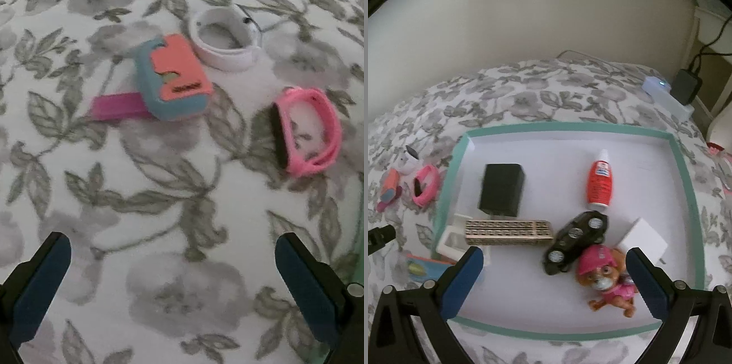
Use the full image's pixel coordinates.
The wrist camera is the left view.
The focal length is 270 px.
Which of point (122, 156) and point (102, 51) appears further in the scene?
point (102, 51)

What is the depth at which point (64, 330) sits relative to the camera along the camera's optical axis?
0.15m

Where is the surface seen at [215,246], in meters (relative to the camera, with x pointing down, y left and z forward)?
(0.040, -0.021, 0.158)

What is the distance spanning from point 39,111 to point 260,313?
0.22 m

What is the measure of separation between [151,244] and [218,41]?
16.0 cm

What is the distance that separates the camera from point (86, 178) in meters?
0.17

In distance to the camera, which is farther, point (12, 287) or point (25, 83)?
point (25, 83)

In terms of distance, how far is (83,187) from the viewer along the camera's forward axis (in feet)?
0.56

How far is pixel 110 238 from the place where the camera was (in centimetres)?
16.3

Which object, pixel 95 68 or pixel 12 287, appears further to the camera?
pixel 95 68

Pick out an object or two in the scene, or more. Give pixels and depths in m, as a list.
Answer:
- magenta strip (116, 106): 0.173 m

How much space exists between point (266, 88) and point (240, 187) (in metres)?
0.08

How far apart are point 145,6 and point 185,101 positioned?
134mm

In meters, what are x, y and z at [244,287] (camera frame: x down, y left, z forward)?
(0.066, -0.039, 0.152)

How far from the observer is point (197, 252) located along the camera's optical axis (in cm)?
15.8

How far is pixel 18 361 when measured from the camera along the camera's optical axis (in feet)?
0.15

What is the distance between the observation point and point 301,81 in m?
0.18

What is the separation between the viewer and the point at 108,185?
6.70 inches
